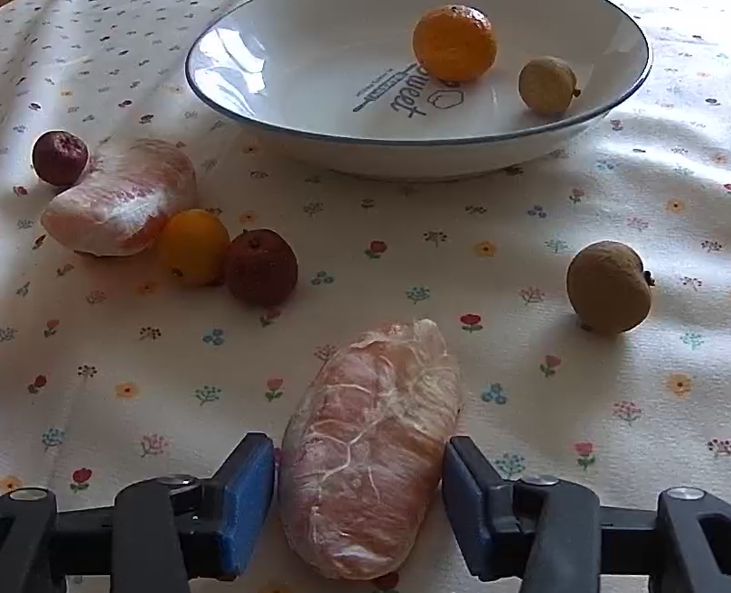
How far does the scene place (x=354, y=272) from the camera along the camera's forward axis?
229 millimetres

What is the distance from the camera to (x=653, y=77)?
320mm

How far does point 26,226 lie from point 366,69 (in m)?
0.18

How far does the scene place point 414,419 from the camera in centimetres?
13.8

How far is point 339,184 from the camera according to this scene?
0.862 feet

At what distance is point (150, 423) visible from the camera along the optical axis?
188mm

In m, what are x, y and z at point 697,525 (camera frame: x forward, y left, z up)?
(0.078, -0.044, -0.030)

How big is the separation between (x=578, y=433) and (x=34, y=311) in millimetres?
190

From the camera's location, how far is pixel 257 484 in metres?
0.12

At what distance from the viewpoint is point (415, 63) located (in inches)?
13.01

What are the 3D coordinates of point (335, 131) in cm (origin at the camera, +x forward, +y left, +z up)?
(28.8, 1.3, 7.2)

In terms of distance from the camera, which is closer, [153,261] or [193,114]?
[153,261]

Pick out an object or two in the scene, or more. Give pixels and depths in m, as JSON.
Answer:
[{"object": "peeled pink pomelo segment", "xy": [373, 447], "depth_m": 0.132}]

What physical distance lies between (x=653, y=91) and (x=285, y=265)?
0.22 meters

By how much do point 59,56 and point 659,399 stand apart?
0.41 metres

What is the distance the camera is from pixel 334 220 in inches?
9.67

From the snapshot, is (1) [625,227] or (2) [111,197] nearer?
(2) [111,197]

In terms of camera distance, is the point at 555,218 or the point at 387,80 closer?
the point at 555,218
